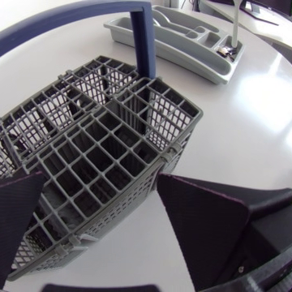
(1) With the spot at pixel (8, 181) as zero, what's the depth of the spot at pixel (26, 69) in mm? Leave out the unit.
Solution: 330
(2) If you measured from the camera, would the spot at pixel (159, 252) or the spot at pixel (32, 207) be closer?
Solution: spot at pixel (32, 207)
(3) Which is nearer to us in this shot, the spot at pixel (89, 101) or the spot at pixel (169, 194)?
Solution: spot at pixel (169, 194)
